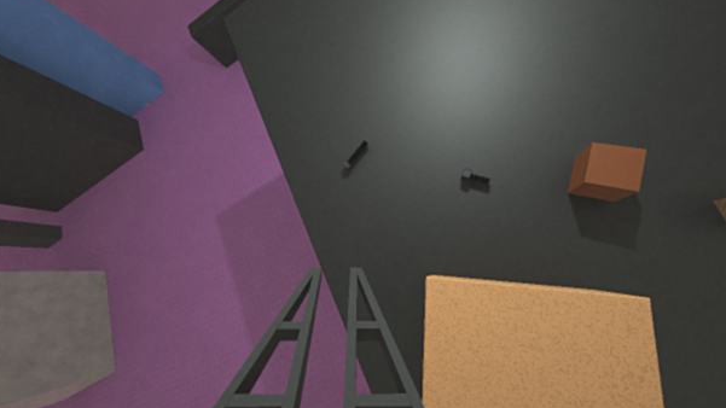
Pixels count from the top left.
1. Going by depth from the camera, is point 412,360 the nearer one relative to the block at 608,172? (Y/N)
N
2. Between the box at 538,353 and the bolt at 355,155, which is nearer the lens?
box
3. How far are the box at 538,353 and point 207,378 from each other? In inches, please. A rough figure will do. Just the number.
56
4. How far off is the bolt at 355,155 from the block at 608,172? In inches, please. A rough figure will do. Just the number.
9
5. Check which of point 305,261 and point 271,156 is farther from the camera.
point 271,156
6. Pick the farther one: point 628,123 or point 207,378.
point 207,378
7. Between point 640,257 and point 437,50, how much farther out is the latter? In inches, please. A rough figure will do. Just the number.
4
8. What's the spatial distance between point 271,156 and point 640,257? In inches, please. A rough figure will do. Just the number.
52
